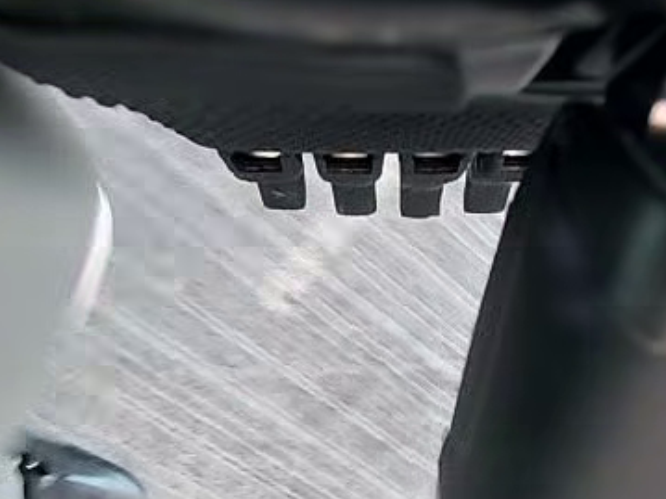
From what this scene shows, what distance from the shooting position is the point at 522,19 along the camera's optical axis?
0.140ft

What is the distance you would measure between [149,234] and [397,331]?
28.5 cm

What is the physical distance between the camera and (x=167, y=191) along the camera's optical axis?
577 millimetres

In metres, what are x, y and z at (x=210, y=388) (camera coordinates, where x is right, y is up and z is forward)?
(-0.128, -0.146, 0.586)

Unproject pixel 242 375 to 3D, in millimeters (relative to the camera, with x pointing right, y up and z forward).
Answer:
(-96, -135, 593)

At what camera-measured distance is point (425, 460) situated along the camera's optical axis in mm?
645

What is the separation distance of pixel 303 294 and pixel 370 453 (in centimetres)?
20.3

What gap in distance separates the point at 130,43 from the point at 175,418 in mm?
577

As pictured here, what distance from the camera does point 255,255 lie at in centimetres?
59.8

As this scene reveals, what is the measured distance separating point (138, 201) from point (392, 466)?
1.322ft

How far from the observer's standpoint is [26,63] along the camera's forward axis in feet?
0.189

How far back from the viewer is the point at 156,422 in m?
0.572

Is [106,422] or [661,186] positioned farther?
[106,422]

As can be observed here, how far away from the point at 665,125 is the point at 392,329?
60.2 cm

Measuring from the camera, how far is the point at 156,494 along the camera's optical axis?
570mm

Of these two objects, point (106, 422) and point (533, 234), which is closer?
point (533, 234)

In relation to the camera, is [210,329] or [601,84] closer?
[601,84]

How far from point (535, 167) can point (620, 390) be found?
1.00 inches

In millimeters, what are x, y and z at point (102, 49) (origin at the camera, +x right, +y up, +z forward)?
(-20, 18, 53)

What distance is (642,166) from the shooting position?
1.67 inches

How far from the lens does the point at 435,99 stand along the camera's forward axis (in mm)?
53
